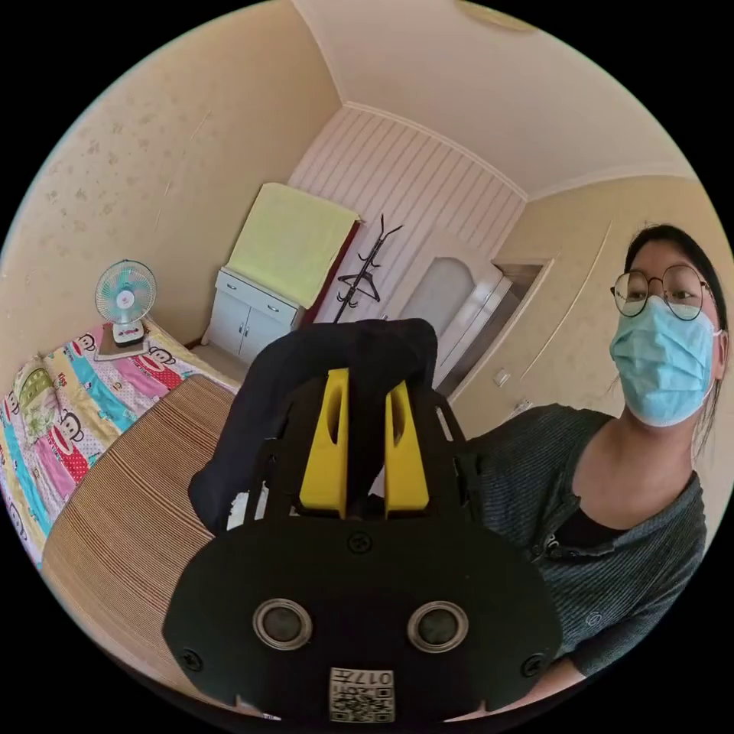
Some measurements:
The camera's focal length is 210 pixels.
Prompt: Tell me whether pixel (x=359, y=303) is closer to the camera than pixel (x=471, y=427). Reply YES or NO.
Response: NO

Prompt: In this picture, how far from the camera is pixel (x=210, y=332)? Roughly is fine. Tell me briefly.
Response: The distance from the camera to pixel (x=210, y=332) is 1.8 metres.

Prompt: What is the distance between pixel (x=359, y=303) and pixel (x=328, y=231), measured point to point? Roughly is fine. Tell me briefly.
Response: Going straight from pixel (x=359, y=303) to pixel (x=328, y=231) covers 0.7 metres.

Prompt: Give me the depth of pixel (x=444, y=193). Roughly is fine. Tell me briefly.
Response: The z-distance from the camera to pixel (x=444, y=193) is 1.5 metres.

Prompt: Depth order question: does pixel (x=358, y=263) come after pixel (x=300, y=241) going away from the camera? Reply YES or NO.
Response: YES

